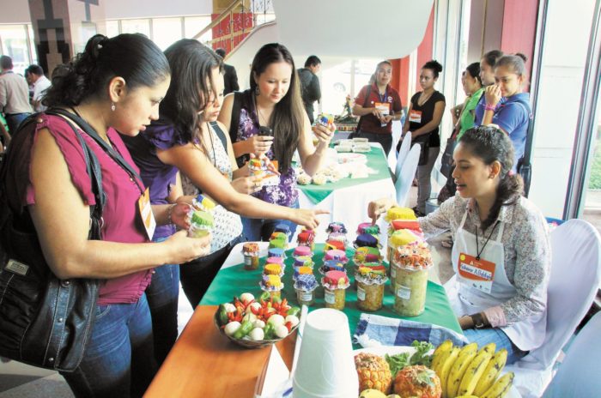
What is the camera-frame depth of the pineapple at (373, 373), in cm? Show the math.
Edges: (362, 352), (362, 391)
Physical size across the view: about 8.4 cm
Apparent size = 391 - 352 = 39 px
Focal length: about 430 px
Depth = focal length * physical size / apparent size = 430 * 8.4 / 39 = 92.6 cm
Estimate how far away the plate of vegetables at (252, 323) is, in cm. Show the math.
Edges: (214, 319), (300, 319)
Physical size across the view: about 24.3 cm
Apparent size = 300 - 214 = 86 px
Depth = focal length * physical size / apparent size = 430 * 24.3 / 86 = 121.5 cm
